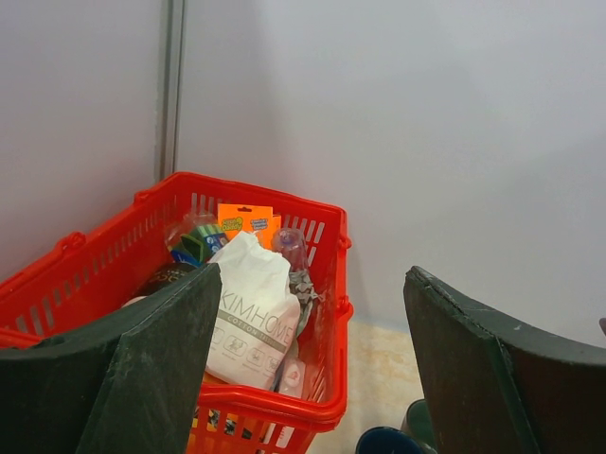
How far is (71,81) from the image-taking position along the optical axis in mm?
419

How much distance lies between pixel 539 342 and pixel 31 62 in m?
0.467

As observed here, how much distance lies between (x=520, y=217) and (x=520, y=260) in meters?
0.091

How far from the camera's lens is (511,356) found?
6.8 cm

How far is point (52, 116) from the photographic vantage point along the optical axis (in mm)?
404

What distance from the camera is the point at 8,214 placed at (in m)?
0.375

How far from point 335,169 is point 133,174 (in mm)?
343

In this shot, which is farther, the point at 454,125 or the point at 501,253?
the point at 501,253

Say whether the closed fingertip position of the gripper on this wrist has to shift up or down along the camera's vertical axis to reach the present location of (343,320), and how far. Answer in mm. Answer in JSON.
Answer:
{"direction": "down", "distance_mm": 76}

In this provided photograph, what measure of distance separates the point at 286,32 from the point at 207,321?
22.35 inches

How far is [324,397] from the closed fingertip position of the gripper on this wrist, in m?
0.215

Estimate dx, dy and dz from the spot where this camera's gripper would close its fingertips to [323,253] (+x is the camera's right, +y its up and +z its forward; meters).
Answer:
(0.027, -0.029, 0.530)

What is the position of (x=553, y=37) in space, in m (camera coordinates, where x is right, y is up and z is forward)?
(0.366, 0.284, 0.546)

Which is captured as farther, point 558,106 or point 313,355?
point 558,106

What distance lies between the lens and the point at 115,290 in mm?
504

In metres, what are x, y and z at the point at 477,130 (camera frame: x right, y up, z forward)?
(0.282, 0.163, 0.612)

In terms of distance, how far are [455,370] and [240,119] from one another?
0.621 m

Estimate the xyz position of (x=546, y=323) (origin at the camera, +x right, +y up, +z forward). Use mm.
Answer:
(488, -197, 747)

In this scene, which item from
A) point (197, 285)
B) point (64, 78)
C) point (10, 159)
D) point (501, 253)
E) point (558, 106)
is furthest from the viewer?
point (501, 253)

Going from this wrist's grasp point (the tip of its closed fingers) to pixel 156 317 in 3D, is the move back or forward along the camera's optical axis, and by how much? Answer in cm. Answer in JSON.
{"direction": "back", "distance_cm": 5.7}

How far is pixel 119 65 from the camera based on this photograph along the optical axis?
50.0 cm

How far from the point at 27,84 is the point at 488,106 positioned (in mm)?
617

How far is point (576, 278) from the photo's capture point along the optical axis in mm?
700

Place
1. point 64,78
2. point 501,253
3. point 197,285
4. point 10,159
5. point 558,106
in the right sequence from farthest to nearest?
point 501,253 > point 558,106 > point 64,78 > point 10,159 > point 197,285

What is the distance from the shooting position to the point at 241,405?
0.899 feet

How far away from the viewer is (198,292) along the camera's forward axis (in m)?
0.122

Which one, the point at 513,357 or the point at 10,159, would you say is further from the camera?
the point at 10,159
